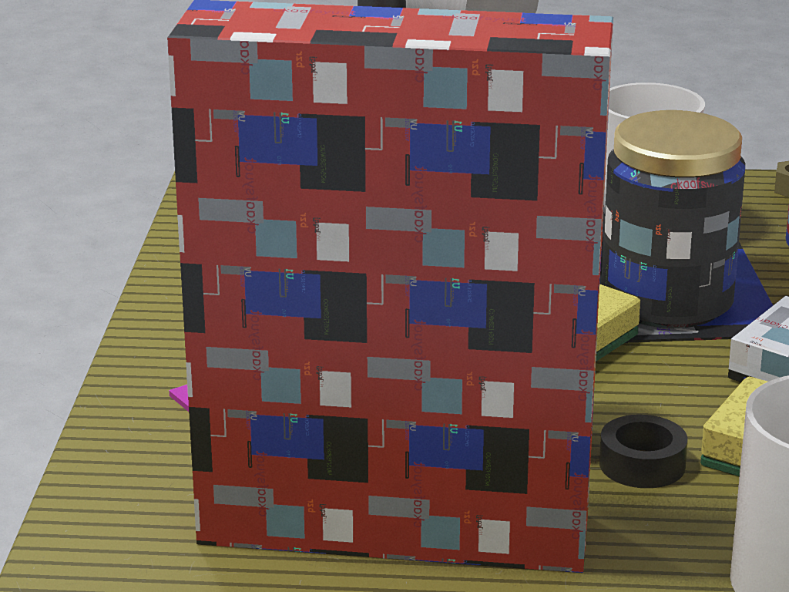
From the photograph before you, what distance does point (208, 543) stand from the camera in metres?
1.024

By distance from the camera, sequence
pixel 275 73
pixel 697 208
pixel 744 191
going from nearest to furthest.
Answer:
1. pixel 275 73
2. pixel 697 208
3. pixel 744 191

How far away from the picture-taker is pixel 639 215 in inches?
47.49

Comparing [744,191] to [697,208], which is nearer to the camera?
[697,208]

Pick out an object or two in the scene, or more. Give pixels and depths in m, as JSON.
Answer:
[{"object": "jar", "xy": [674, 216], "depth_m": 1.197}]

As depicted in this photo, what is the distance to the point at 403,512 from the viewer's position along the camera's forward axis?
3.277 feet

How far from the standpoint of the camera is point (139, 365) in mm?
1200

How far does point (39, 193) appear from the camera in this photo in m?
3.087

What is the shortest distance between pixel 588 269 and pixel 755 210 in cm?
51.5

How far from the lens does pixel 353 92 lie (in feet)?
2.944

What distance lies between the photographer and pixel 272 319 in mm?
957

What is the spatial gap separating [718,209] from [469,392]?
308 millimetres

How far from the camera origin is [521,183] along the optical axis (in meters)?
0.907

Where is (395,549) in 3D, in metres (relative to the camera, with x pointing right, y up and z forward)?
(0.001, -0.132, 1.010)

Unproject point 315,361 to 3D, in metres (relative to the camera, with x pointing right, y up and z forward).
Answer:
(-0.039, -0.033, 0.965)

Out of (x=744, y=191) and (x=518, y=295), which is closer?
(x=518, y=295)

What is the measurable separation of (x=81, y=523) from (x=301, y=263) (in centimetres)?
21.3

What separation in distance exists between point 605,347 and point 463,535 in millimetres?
243
